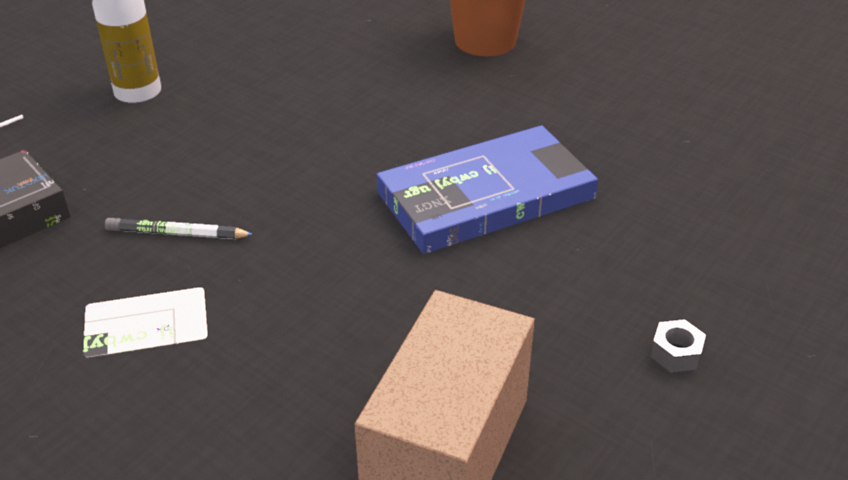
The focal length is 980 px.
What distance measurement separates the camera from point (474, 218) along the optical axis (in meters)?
0.774

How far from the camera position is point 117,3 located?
87.6cm

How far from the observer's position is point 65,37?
40.81 inches

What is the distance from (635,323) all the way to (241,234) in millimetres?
314

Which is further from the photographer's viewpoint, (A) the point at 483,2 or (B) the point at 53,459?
(A) the point at 483,2

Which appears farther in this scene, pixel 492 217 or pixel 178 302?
pixel 492 217

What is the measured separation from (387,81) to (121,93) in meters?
0.255

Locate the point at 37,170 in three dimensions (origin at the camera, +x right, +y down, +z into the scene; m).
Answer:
(-0.319, -0.057, 0.808)

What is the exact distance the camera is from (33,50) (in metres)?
1.016

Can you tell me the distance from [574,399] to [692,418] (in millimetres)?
78

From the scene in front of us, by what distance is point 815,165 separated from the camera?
862 mm

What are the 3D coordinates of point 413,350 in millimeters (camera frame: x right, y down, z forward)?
(-6, 66, 586)

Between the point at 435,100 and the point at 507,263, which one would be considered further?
the point at 435,100

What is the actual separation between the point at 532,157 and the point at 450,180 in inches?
3.05

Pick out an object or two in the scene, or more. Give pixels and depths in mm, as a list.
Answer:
- pencil (174,228): 784 mm

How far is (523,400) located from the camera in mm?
647

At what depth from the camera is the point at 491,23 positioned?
97.6 cm

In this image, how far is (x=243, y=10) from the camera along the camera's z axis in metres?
1.082
